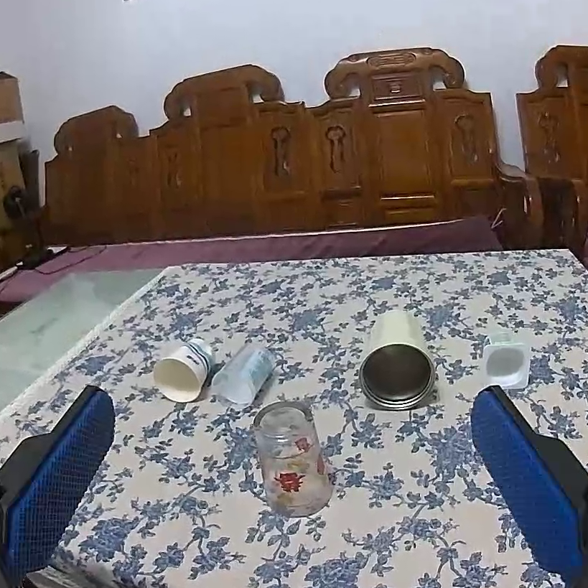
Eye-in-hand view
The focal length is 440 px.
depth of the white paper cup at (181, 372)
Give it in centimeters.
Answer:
57.2 centimeters
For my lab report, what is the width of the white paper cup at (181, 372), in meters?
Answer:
0.064 meters
